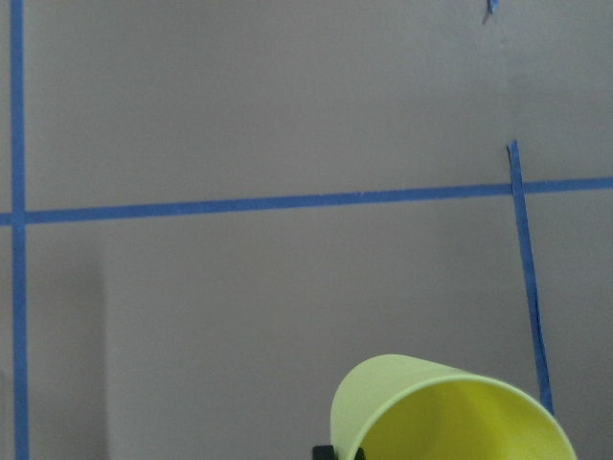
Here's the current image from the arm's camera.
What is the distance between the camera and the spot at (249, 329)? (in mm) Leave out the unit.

343

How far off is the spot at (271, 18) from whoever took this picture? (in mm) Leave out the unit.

374

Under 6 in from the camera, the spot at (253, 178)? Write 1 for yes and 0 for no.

0

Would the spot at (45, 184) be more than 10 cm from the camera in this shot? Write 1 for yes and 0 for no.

1

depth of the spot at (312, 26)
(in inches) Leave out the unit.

14.8

